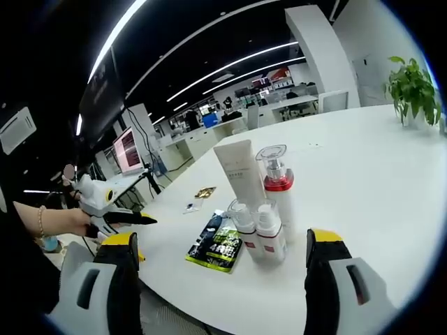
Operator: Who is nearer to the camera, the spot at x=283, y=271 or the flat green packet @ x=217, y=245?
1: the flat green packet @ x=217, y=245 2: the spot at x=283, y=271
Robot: 2
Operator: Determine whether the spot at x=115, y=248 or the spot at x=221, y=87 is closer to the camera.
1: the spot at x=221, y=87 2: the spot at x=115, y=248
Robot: 2
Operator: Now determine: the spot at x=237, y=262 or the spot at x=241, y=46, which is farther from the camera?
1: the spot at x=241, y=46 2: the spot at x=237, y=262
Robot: 1
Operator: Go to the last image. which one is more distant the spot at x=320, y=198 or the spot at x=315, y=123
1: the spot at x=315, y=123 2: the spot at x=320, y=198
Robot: 1
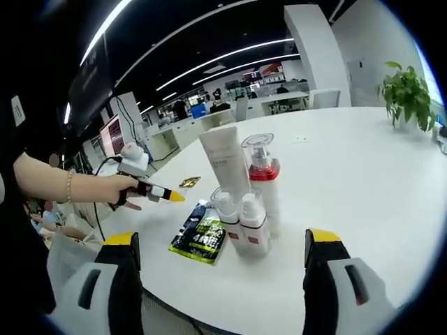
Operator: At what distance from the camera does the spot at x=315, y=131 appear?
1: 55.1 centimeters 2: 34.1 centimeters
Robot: 1
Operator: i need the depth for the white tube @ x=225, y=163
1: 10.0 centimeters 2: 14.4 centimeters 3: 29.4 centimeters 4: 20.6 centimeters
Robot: 4
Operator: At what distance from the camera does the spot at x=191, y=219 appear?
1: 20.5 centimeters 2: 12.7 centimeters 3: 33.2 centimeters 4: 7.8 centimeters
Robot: 3
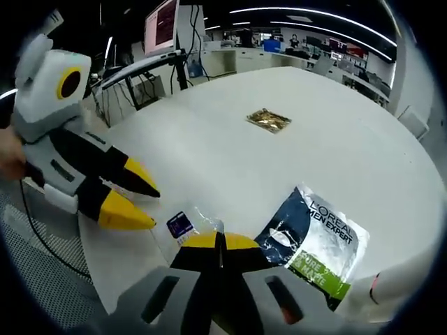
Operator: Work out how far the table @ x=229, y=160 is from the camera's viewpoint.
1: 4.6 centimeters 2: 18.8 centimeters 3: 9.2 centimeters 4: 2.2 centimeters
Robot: 2
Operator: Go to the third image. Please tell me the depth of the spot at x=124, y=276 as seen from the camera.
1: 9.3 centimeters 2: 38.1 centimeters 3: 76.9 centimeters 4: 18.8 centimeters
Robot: 1
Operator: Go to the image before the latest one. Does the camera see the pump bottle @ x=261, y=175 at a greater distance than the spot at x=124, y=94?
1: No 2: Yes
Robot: 1
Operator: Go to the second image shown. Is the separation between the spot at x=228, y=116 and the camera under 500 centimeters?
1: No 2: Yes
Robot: 2
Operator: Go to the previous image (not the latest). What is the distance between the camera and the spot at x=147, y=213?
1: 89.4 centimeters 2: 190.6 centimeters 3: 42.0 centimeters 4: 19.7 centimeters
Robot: 3
